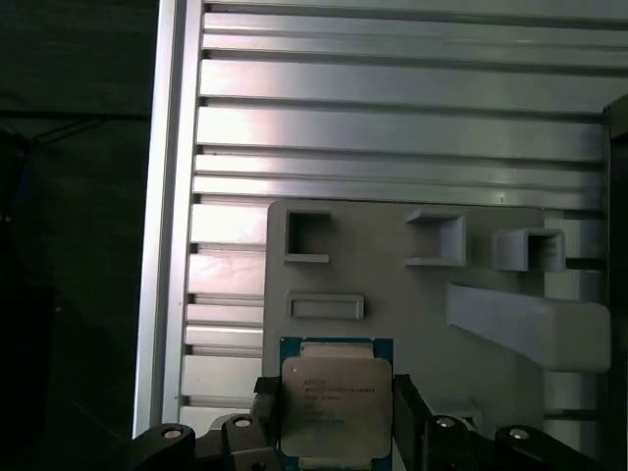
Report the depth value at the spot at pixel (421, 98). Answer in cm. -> 31.6 cm.
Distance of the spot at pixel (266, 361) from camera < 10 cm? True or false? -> False
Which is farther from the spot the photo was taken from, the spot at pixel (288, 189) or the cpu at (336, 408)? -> The spot at pixel (288, 189) is the farther one.
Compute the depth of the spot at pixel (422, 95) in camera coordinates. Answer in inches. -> Maybe 12.5 in.
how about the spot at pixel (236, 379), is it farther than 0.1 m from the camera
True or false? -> True
